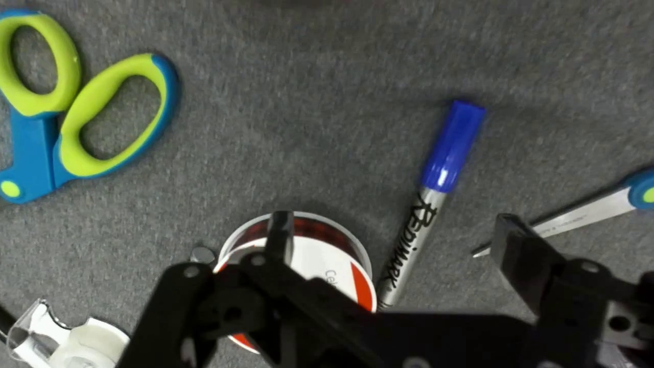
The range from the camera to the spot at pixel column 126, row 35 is 18 centimetres.
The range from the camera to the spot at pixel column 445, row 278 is 24 centimetres.
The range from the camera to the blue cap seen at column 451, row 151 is 18 centimetres.
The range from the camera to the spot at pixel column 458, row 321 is 9 centimetres.
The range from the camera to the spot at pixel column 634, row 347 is 11 centimetres.
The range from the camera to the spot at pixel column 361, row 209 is 22 centimetres.
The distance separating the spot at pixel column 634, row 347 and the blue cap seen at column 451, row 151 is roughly 10 centimetres.
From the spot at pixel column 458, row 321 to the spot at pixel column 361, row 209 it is 13 centimetres.
